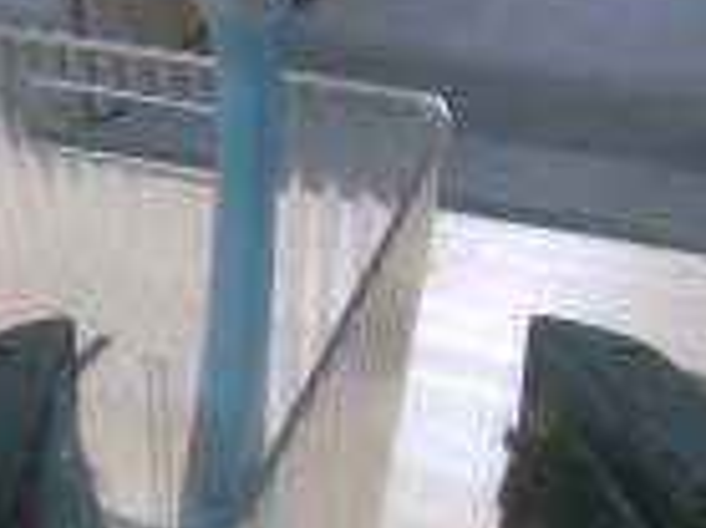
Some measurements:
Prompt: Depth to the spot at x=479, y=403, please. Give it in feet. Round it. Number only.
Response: 1

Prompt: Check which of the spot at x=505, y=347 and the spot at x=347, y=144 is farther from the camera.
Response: spot at x=505, y=347

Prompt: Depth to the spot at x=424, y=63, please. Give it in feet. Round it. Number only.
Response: 6

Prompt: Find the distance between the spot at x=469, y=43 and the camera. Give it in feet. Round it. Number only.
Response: 6

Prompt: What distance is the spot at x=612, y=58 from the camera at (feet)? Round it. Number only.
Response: 6

